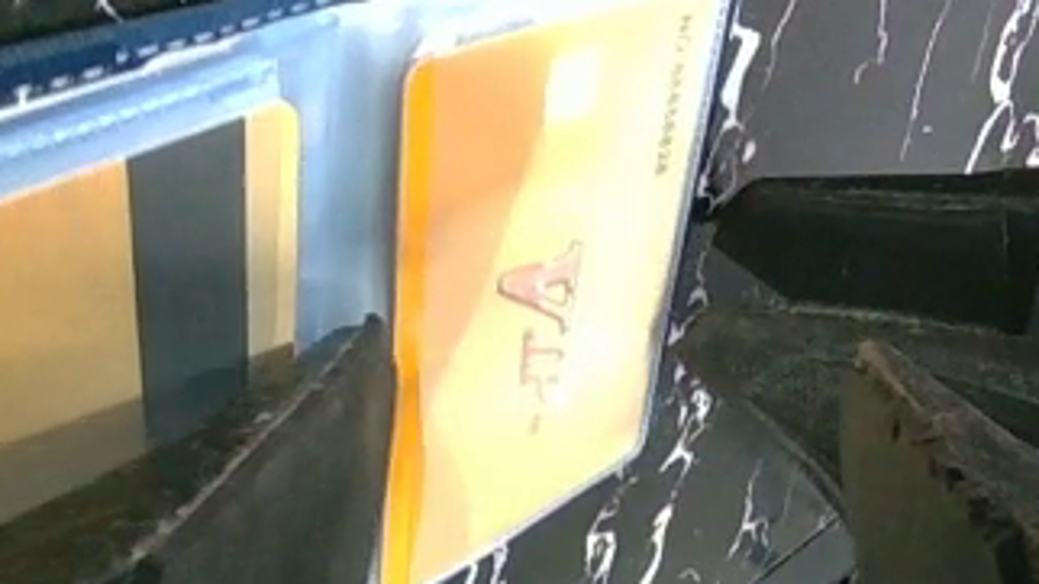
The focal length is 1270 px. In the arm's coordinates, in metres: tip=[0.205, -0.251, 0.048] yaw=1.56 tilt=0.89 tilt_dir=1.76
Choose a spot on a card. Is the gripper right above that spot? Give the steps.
Card: pixel (553, 137)
Spot straight below the gripper: (475, 271)
Error right in the image: about 0.015 m
Error up in the image: about 0.013 m
Image right, in the arm's axes = (cos(yaw), sin(yaw)) = (cos(1.56), sin(1.56)) = (0.011, 1.000)
Image up, in the arm's axes = (-sin(yaw), cos(yaw)) = (-1.000, 0.011)
Move = error right * image right + error up * image up = 0.015 * (0.011, 1.000) + 0.013 * (-1.000, 0.011) = (-0.013, 0.015) m
Goal = tip + move = (0.205, -0.251) + (-0.013, 0.015) = (0.192, -0.236) m
Distance to move = sqrt((-0.013)^2 + 0.015^2) = 0.01985 m
Lined up (within 0.02 m)? 0.01985 < 0.02, so yes
